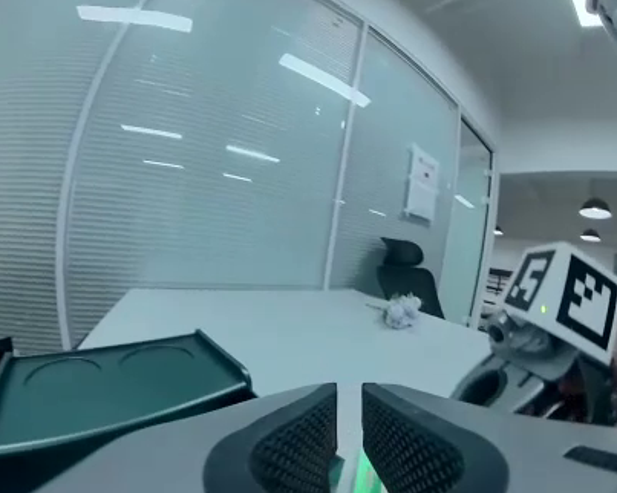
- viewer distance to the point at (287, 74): 105 centimetres
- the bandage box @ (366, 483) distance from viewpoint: 15 centimetres
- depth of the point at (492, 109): 230 centimetres
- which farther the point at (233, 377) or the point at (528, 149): the point at (528, 149)
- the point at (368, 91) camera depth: 130 centimetres
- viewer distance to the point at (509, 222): 305 centimetres
